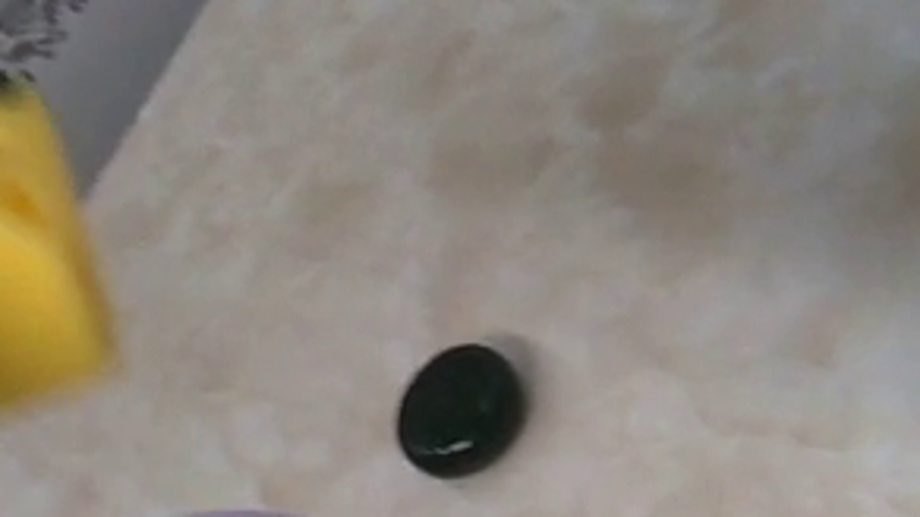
Could you tell me the width of the black disc?
[1] 0.09 m
[2] 0.05 m
[3] 0.18 m
[4] 0.34 m
=> 2
Quick one: depth of the black disc?
[1] 0.59 m
[2] 0.83 m
[3] 0.42 m
[4] 1.17 m
=> 3
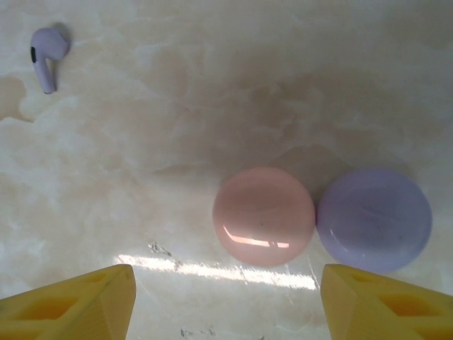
Could you tell me the width of the pink disc at (264, 216)?
[1] 0.21 m
[2] 0.45 m
[3] 0.05 m
[4] 0.10 m
=> 3
Quick one: depth of the purple disc at (374, 219)?
[1] 0.12 m
[2] 0.21 m
[3] 0.38 m
[4] 0.67 m
=> 1
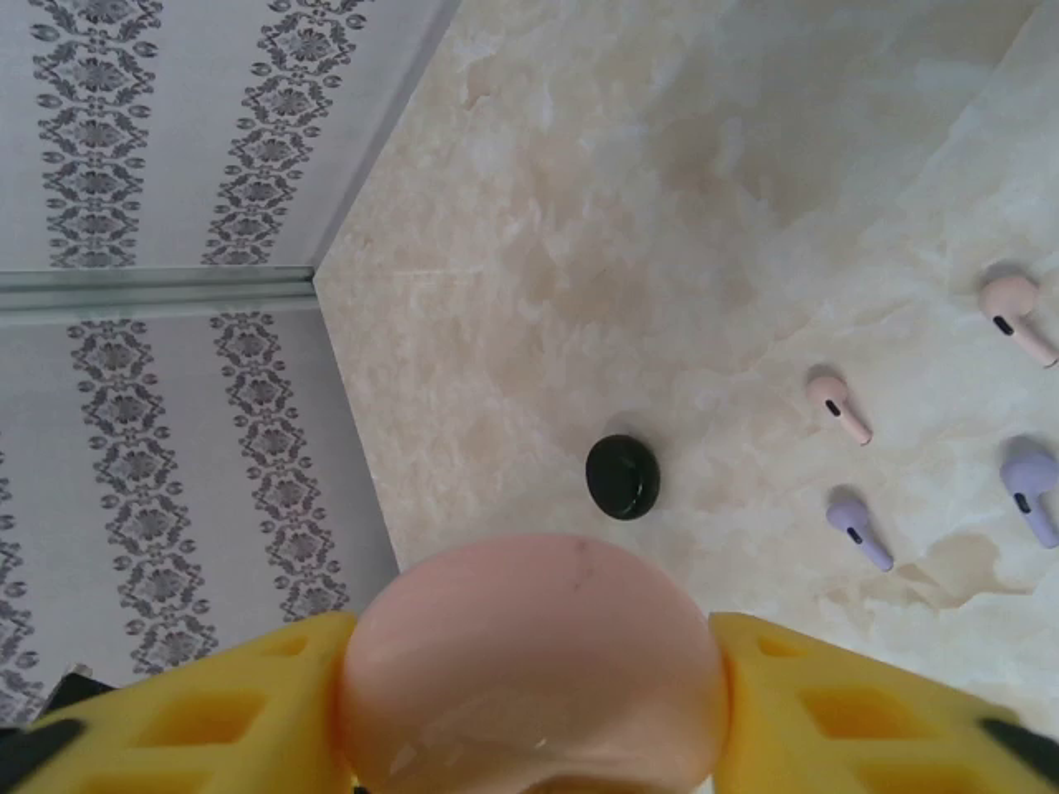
Could you tell me the width of the small black disc?
[1] 0.04 m
[2] 0.06 m
[3] 0.12 m
[4] 0.09 m
=> 1
Quick one: depth of the small black disc?
[1] 0.36 m
[2] 0.71 m
[3] 0.19 m
=> 1
